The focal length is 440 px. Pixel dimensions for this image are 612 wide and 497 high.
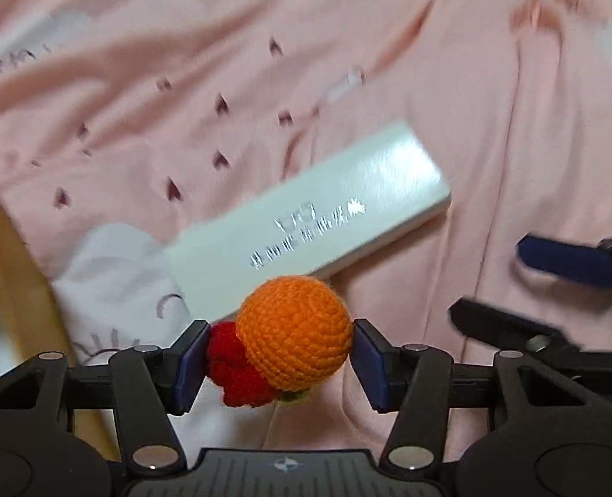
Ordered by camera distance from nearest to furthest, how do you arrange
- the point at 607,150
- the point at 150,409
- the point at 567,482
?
1. the point at 567,482
2. the point at 150,409
3. the point at 607,150

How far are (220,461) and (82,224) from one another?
22.2 centimetres

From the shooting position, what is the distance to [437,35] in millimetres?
378

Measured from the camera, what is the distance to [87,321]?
8.97 inches

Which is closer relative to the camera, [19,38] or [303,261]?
[303,261]

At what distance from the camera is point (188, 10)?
0.34 metres

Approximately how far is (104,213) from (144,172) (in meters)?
0.04

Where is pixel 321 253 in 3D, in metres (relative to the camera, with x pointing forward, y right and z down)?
(0.228, 0.008, 0.003)

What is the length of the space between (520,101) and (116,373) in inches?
10.57

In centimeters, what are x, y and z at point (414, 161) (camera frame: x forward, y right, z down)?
(23.2, 6.0, -4.7)

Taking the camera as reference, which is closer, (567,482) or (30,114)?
(567,482)

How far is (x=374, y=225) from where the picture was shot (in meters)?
0.23

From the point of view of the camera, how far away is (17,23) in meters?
0.33

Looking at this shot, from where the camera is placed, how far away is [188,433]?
214mm

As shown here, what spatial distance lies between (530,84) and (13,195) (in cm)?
35.2

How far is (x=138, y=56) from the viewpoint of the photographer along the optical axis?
1.026 ft

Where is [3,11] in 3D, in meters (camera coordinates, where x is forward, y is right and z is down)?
(0.326, -0.316, -0.247)

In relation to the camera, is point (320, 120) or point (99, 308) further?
point (320, 120)

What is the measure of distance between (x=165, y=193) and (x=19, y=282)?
0.14 m

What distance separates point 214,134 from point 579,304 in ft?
0.86

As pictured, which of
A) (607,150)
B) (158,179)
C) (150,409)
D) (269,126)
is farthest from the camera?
(269,126)

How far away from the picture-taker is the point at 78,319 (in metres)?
0.23

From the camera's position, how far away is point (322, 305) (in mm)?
142
